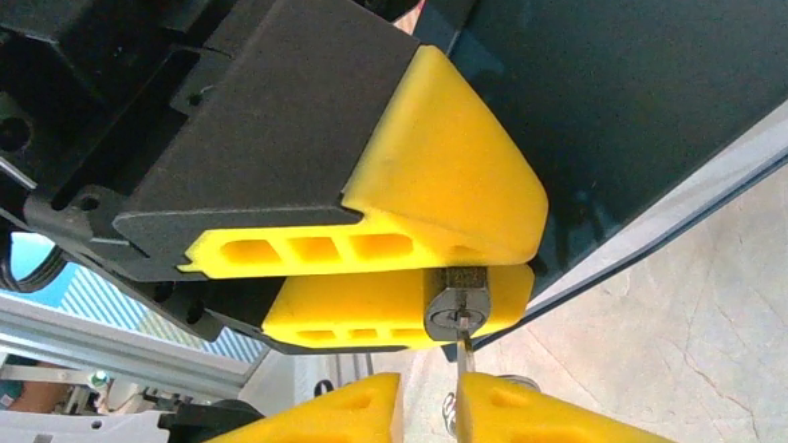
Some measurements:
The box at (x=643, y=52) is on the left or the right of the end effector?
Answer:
right
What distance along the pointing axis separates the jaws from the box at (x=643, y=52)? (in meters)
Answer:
about 0.017 m
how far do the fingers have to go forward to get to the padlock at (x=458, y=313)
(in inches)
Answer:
about 0.7 in
